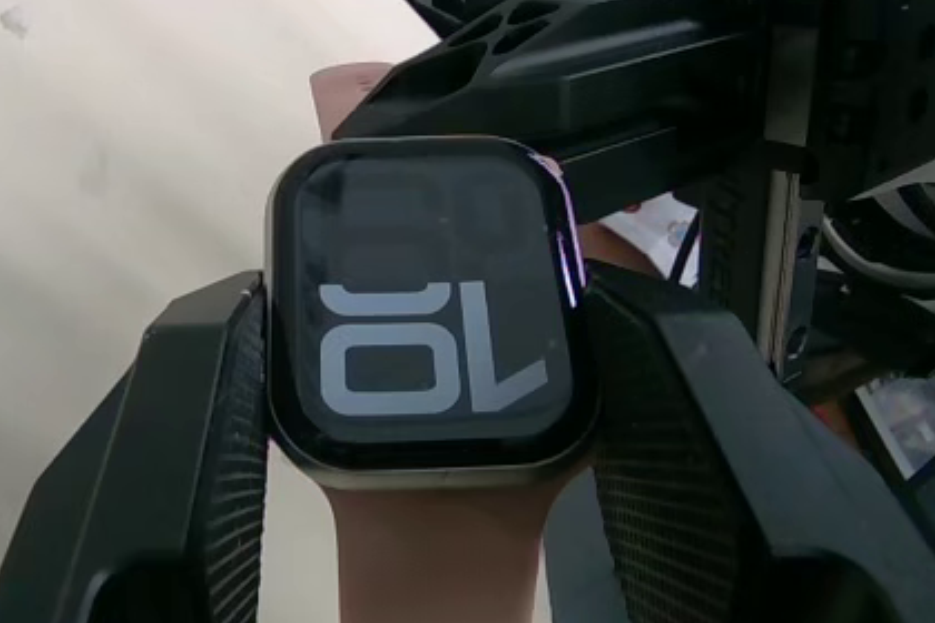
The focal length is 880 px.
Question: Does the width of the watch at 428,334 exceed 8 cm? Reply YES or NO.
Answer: NO

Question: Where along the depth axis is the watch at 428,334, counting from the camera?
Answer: about 8.9 cm

